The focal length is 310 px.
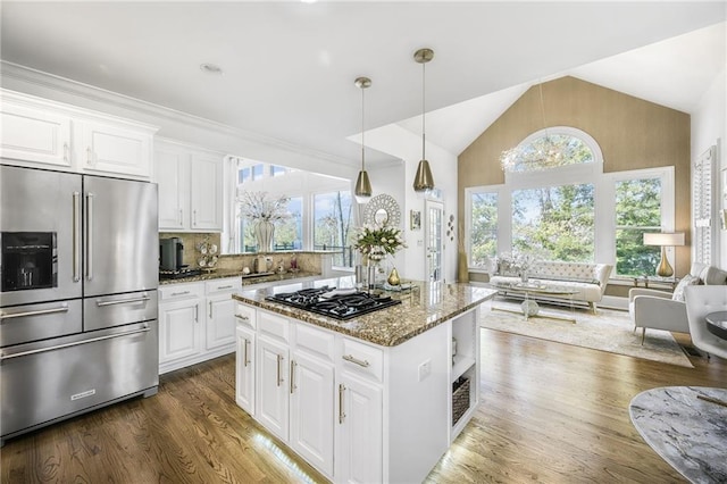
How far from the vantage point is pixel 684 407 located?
248 cm

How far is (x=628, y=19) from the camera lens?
1933 mm

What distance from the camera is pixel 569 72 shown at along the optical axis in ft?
19.9

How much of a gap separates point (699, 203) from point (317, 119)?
572 cm

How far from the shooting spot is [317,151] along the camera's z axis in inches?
186

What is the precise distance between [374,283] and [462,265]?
535 cm

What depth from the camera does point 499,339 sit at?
4.13m

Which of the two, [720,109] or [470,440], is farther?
[720,109]

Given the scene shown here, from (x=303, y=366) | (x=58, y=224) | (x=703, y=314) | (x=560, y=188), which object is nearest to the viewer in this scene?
(x=303, y=366)

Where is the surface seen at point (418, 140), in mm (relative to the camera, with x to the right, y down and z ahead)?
(1010, -1863, 5703)

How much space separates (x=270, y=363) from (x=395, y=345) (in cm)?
107

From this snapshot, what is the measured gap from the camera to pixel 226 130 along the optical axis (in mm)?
3674

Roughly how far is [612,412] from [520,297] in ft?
13.3

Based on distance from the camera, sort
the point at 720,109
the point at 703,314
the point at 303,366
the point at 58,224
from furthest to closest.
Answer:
the point at 720,109 > the point at 703,314 > the point at 58,224 > the point at 303,366

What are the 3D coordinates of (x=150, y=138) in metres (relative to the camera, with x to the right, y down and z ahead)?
(-1.84, -0.90, 2.69)

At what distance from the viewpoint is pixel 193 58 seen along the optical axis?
7.77 feet

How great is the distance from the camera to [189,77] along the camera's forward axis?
8.61ft

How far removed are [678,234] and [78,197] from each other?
7.53 metres

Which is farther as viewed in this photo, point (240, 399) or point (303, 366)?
point (240, 399)

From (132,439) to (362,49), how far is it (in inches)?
125

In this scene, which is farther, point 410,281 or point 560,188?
point 560,188

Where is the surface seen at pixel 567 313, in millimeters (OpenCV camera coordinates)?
(3547, 1235, 5414)

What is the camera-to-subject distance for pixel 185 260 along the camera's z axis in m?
3.83
